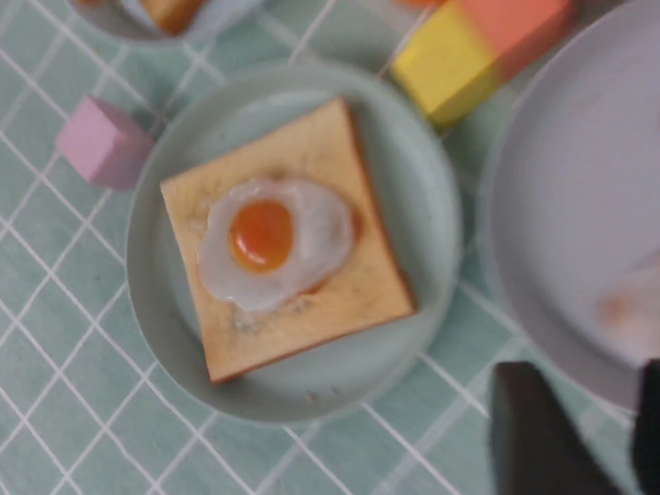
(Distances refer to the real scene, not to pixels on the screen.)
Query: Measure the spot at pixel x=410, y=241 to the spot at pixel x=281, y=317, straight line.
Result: 3.1 in
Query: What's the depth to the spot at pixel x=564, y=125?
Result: 11.8 in
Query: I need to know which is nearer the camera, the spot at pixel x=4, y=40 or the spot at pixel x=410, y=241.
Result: the spot at pixel x=410, y=241
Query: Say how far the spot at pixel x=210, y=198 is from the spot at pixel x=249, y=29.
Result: 4.0 in
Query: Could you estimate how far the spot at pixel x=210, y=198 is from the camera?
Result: 13.5 in
